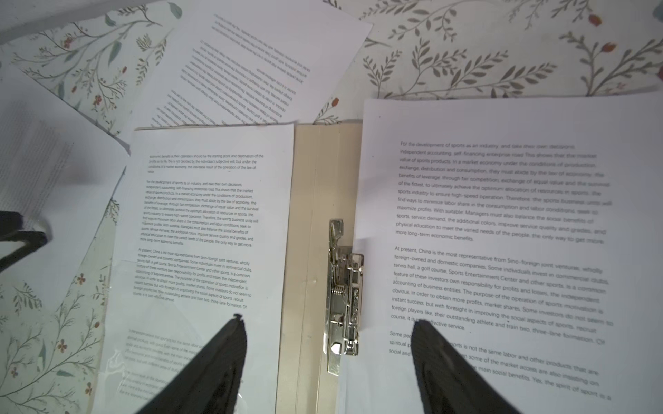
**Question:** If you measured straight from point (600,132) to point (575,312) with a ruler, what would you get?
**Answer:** It comes to 0.13 m.

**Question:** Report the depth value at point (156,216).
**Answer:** Around 0.26 m.

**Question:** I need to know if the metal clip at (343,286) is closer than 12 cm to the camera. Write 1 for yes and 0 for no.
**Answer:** 0

